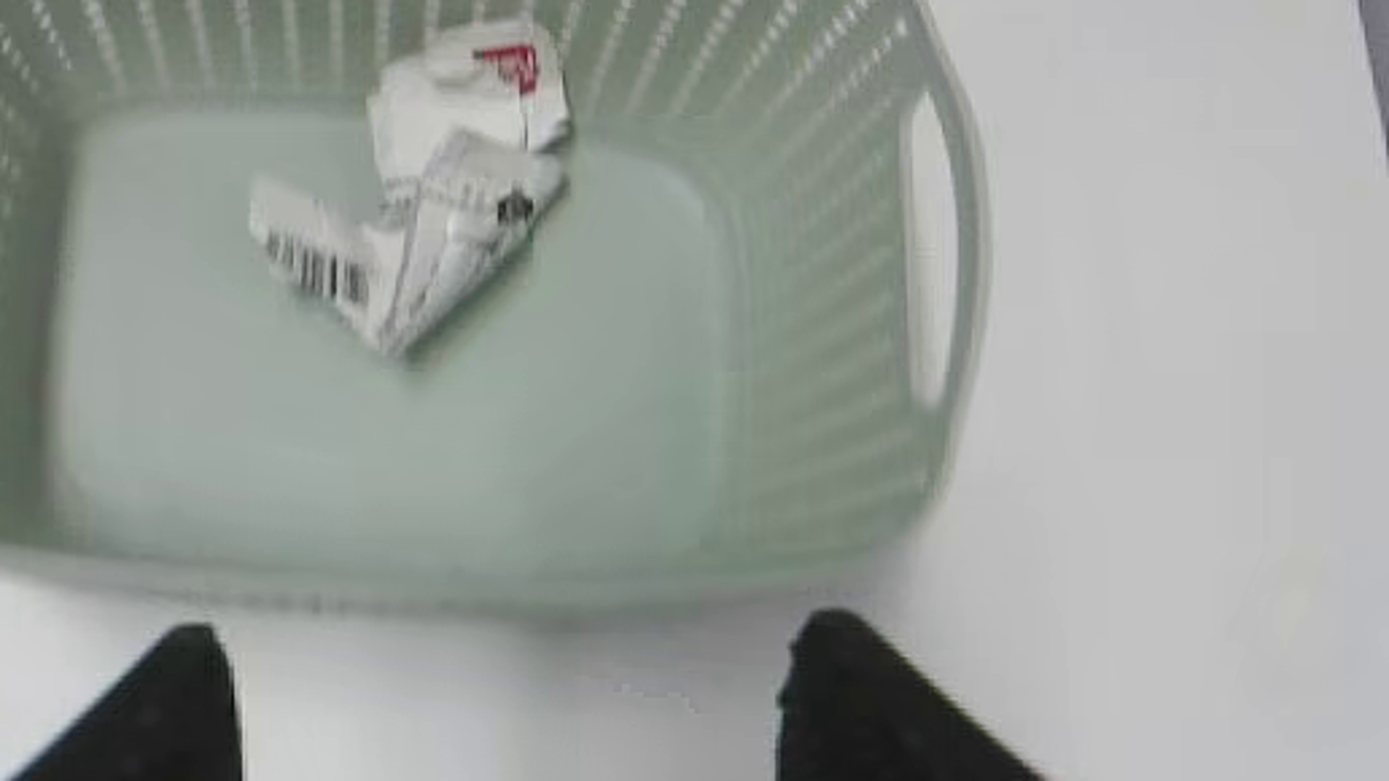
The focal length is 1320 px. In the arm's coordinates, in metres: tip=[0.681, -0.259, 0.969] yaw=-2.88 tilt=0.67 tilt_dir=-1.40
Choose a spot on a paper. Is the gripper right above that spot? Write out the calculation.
Paper: at (423, 219)
Spot straight below the gripper: (446, 761)
Gap right in the picture ≈ -0.007 m
Gap up in the picture ≈ 0.116 m
Picture right, in the arm's axes = (cos(yaw), sin(yaw)) = (cos(-2.88), sin(-2.88)) = (-0.966, -0.259)
Picture up, in the arm's axes = (-sin(yaw), cos(yaw)) = (0.259, -0.966)
Move = gap right * picture right + gap up * picture up = -0.007 * (-0.966, -0.259) + 0.116 * (0.259, -0.966) = (0.037, -0.110) m
Goal = tip + move = (0.681, -0.259) + (0.037, -0.110) = (0.718, -0.369) m
Length of the move = sqrt(0.037^2 + (-0.110)^2) = 0.116 m
Lined up (within 0.02 m)? 0.116 >= 0.02, so no
